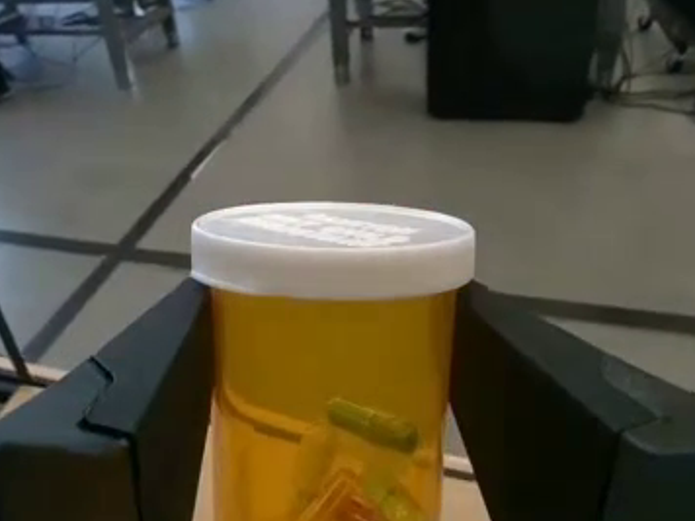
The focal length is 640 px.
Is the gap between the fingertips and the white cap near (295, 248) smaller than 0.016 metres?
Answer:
No.
